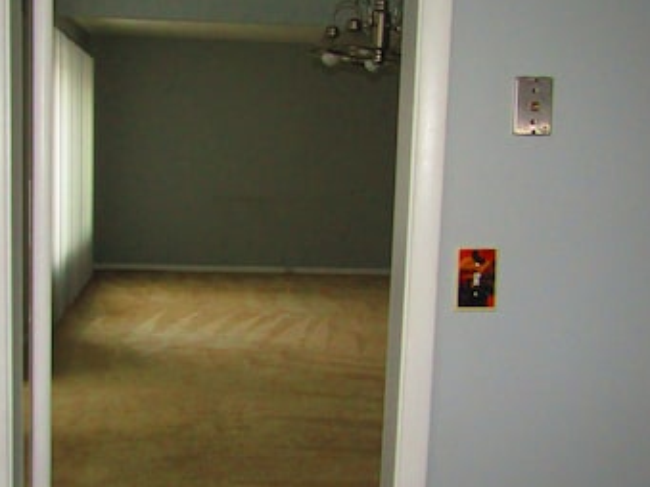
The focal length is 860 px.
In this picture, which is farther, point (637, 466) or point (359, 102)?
point (359, 102)

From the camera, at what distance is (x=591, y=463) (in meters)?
1.84

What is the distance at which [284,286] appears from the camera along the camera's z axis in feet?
27.4

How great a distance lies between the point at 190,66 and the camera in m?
8.76

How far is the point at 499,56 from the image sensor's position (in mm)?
1694

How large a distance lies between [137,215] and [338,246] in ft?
7.09

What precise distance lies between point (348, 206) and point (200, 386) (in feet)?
15.3

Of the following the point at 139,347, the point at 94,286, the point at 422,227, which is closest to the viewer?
the point at 422,227

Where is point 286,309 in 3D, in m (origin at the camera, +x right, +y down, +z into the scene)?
(-0.33, 0.56, 7.21)

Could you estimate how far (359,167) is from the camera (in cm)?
916

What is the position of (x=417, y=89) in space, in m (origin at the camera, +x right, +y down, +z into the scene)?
(0.17, -0.29, 1.67)

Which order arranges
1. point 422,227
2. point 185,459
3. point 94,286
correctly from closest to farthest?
point 422,227 → point 185,459 → point 94,286

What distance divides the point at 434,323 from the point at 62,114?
491 cm

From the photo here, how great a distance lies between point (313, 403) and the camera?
4558mm

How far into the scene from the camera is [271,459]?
3709mm

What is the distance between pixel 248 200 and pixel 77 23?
8.44 ft

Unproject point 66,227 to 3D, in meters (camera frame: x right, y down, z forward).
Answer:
(-1.94, -0.12, 6.34)

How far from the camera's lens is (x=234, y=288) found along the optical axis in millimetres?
8132

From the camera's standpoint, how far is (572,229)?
5.80 feet

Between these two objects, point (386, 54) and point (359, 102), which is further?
point (359, 102)

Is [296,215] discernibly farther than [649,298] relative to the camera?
Yes

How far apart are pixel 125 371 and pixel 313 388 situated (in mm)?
1132

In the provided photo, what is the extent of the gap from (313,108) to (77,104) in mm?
2837
